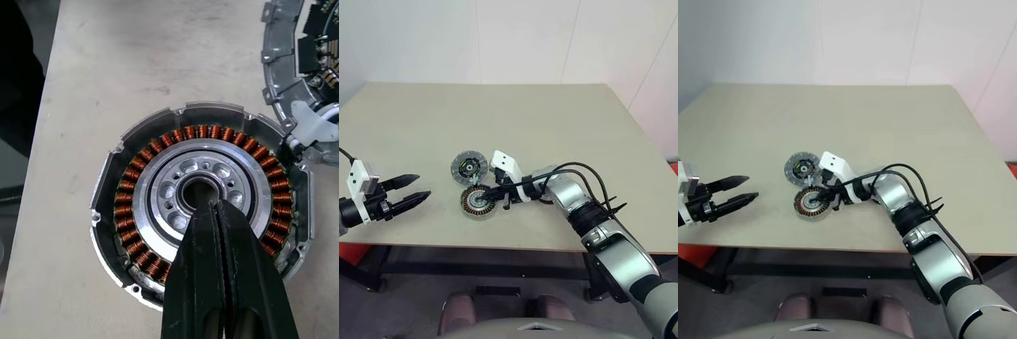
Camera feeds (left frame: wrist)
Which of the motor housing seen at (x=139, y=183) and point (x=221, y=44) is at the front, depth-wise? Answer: the motor housing seen at (x=139, y=183)
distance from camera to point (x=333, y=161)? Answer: about 9.3 cm
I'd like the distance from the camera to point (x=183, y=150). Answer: about 11.3 cm
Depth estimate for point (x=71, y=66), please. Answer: about 19.0 cm
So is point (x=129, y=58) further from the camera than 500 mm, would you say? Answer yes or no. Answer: no
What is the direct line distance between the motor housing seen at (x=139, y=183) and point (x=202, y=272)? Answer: about 5.4 cm
